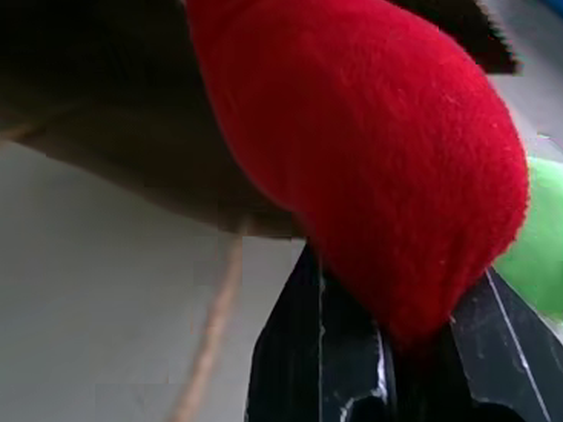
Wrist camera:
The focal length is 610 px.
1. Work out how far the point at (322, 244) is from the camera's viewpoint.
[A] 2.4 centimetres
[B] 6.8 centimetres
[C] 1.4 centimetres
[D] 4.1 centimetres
B
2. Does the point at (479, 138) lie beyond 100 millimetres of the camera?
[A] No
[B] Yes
A
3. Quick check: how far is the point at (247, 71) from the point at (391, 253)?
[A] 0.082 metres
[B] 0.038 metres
B
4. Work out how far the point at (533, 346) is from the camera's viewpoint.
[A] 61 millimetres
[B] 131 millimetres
A
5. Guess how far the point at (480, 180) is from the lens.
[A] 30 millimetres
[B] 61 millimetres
B
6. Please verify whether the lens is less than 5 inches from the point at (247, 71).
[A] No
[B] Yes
B
